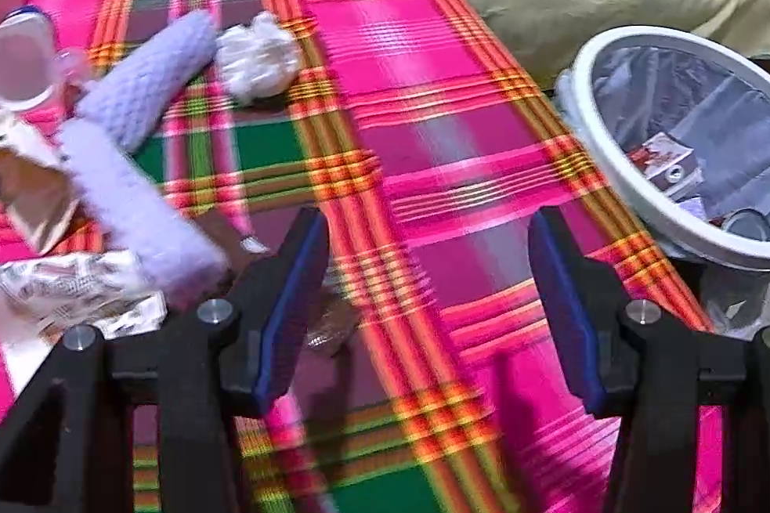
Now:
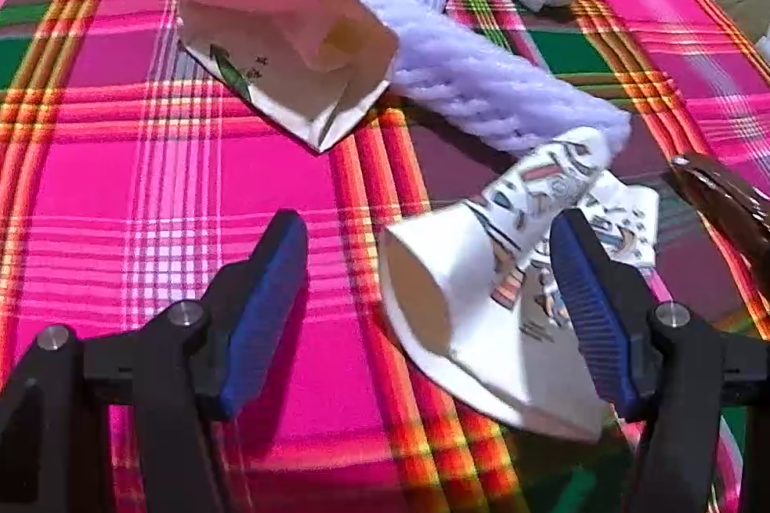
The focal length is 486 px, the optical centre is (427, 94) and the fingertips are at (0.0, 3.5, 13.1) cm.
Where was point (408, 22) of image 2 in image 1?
[71, 159]
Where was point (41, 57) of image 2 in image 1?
out of view
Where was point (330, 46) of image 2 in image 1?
[26, 183]
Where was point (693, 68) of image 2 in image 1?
[420, 136]
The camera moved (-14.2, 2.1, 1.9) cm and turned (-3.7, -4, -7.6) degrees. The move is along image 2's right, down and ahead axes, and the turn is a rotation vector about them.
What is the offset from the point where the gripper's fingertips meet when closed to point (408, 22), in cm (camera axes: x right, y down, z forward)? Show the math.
In image 1: (71, 159)
Lens distortion: too large to triangulate
Estimated depth ~ 17.7 cm
Right of the camera = (x - centre x) * depth / focal length = (408 - 427) * 17.7 / 486 = -0.7 cm
Down from the camera = (y - centre y) * depth / focal length = (22 - 94) * 17.7 / 486 = -2.6 cm
From the fingertips = (right, down, depth) - fingertips = (-0.7, -2.6, 17.7) - (0.0, 3.5, 13.1) = (-0.7, -6.1, 4.6) cm
Between the fingers? no
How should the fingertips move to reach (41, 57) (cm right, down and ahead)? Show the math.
In image 1: out of view, so can't triangulate
Estimated depth ~ 16.7 cm
Right of the camera ~ -17.3 cm
Down from the camera ~ -1.7 cm
From the fingertips = (right, down, depth) - fingertips = (-17.3, -1.7, 16.7) - (0.0, 3.5, 13.1) = (-17.3, -5.2, 3.6) cm
Between the fingers? no
